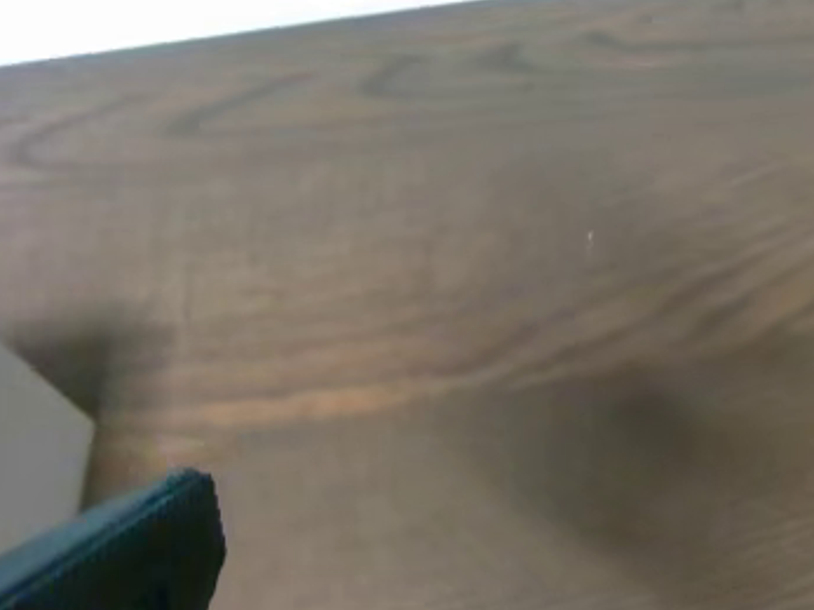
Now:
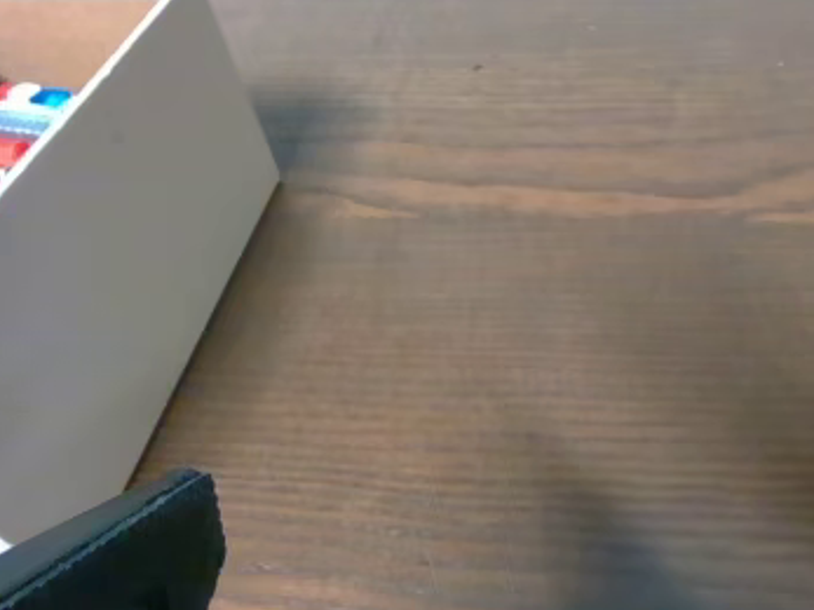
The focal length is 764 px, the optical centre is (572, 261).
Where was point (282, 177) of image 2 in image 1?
[96, 423]
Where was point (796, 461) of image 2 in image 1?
[557, 604]
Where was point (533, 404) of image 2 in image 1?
[357, 605]
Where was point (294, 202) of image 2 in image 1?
[114, 448]
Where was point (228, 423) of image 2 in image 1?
out of view
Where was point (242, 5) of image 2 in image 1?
[7, 220]
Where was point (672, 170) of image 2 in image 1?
[440, 347]
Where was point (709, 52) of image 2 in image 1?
[459, 210]
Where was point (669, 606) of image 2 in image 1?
out of view
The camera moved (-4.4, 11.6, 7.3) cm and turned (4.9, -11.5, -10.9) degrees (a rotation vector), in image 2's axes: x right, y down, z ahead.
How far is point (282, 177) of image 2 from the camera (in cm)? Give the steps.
Match in image 1: (96, 423)
Lens distortion: small
Without the rotation = (96, 423) rotated by (-4.9, 11.5, 10.9) degrees = (256, 401)
Disparity in y = 401 - 177 = 224 px
Pixels from centre = 401 - 261 = 140 px
Depth = (focal length · move down - pixels from centre · move ahead) / disparity = (764 · 11.6 - 140 · 7.3) / 224 = (8862.4 - 1022) / 224 = 7840.4 / 224 = 35.0 cm
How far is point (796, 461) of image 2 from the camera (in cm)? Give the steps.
Match in image 1: (557, 604)
Lens distortion: small
Without the rotation = (557, 604) rotated by (-4.9, 11.5, 10.9) degrees = (639, 694)
Disparity in y = 694 - 461 = 233 px
Pixels from centre = 694 - 261 = 433 px
Depth = (focal length · move down - pixels from centre · move ahead) / disparity = (764 · 11.6 - 433 · 7.3) / 233 = (8862.4 - 3160.9) / 233 = 5701.5 / 233 = 24.5 cm
